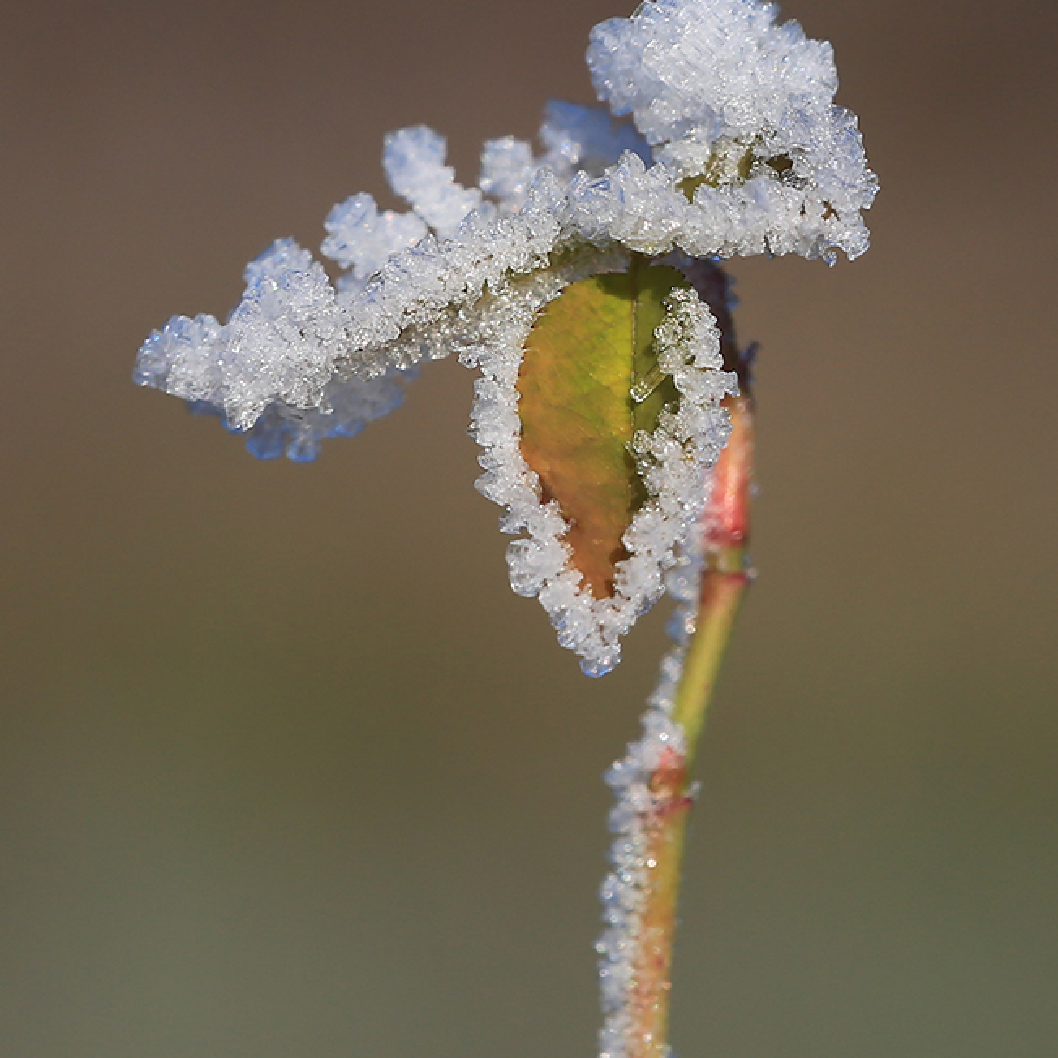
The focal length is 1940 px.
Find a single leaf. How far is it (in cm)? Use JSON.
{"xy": [594, 409], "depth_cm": 6.7}
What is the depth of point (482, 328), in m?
0.068
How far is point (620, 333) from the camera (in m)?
0.067
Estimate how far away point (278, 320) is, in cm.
6.7
